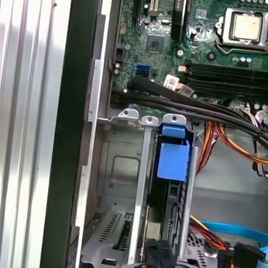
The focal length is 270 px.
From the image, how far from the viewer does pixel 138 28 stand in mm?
337

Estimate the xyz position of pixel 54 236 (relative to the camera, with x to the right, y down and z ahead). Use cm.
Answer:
(-5.6, 7.2, 18.6)

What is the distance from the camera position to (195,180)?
34.9 centimetres

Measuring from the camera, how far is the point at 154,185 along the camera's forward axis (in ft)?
0.658

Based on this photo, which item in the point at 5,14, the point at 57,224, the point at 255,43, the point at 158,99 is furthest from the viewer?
the point at 5,14

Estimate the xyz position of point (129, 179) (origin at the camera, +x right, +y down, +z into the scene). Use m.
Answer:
(-0.006, 0.060, 0.353)

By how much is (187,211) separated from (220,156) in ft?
0.534

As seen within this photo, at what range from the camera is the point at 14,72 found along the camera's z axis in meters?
0.378

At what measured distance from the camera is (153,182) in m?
0.201

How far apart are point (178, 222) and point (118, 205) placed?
0.161 m

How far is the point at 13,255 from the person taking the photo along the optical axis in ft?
1.223

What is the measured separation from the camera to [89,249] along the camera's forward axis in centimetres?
22.4

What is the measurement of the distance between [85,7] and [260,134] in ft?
0.652

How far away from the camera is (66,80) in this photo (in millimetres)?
187

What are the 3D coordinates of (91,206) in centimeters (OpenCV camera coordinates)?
(-4.9, 8.3, 30.6)

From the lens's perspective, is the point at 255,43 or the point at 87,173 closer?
the point at 87,173

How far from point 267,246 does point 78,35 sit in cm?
18.3

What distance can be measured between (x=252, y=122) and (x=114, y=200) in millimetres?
195

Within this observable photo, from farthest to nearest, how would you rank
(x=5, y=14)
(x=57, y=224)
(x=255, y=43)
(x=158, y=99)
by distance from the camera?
(x=5, y=14) → (x=255, y=43) → (x=158, y=99) → (x=57, y=224)

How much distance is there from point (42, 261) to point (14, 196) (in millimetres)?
216

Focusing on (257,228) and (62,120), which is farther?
(257,228)

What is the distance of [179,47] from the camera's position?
1.104 ft

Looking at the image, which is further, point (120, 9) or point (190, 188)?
point (120, 9)
